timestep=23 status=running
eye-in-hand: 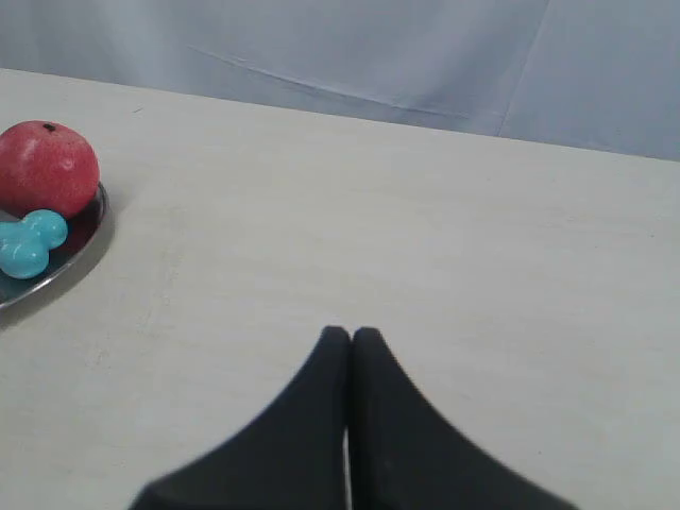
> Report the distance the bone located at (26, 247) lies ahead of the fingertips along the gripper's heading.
23.4 cm more.
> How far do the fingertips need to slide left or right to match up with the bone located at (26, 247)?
21.0 cm left, more or less.
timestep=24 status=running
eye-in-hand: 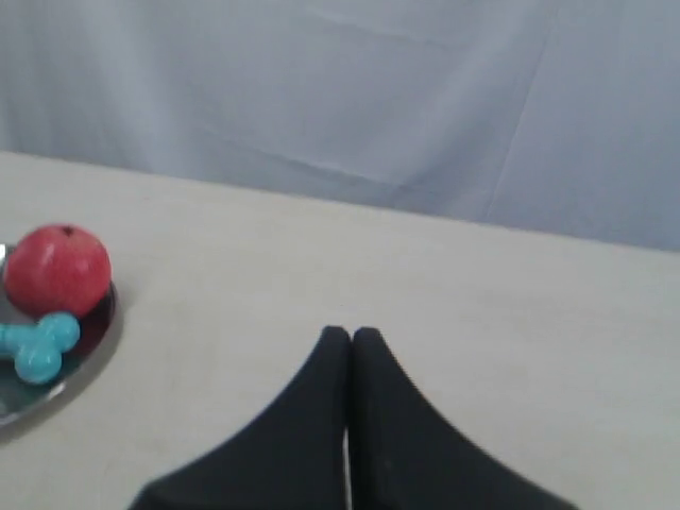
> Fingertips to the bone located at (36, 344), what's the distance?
About 36.1 cm straight-line.
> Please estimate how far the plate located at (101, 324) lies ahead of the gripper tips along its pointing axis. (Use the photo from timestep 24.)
It's 30.0 cm.
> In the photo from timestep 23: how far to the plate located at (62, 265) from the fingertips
32.1 cm away.
